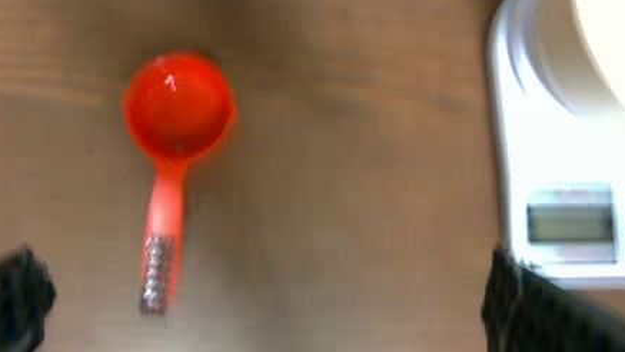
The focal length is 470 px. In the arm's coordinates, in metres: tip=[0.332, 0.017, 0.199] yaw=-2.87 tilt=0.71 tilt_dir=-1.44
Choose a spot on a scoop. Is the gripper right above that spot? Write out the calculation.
Scoop: at (179, 110)
Going straight down, the gripper lands at: (229, 250)
Gap right in the picture ≈ -0.036 m
Gap up in the picture ≈ 0.088 m
Picture right, in the arm's axes = (cos(yaw), sin(yaw)) = (cos(-2.87), sin(-2.87)) = (-0.963, -0.268)
Picture up, in the arm's axes = (-sin(yaw), cos(yaw)) = (0.268, -0.963)
Move = gap right * picture right + gap up * picture up = -0.036 * (-0.963, -0.268) + 0.088 * (0.268, -0.963) = (0.058, -0.075) m
New position = tip + move = (0.332, 0.017) + (0.058, -0.075) = (0.390, -0.058) m
Distance to move = sqrt(0.058^2 + (-0.075)^2) = 0.095 m
Lined up (within 0.02 m)? 0.095 >= 0.02, so no
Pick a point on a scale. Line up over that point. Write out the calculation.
Scale: at (611, 216)
Going straight down, the gripper lands at: (229, 250)
Gap right in the picture ≈ 0.254 m
Gap up in the picture ≈ 0.023 m
Picture right, in the arm's axes = (cos(yaw), sin(yaw)) = (cos(-2.87), sin(-2.87)) = (-0.963, -0.268)
Picture up, in the arm's axes = (-sin(yaw), cos(yaw)) = (0.268, -0.963)
Move = gap right * picture right + gap up * picture up = 0.254 * (-0.963, -0.268) + 0.023 * (0.268, -0.963) = (-0.238, -0.090) m
New position = tip + move = (0.332, 0.017) + (-0.238, -0.090) = (0.094, -0.073) m
Distance to move = sqrt((-0.238)^2 + (-0.090)^2) = 0.254 m
Lined up already (within 0.02 m)? 0.254 >= 0.02, so no
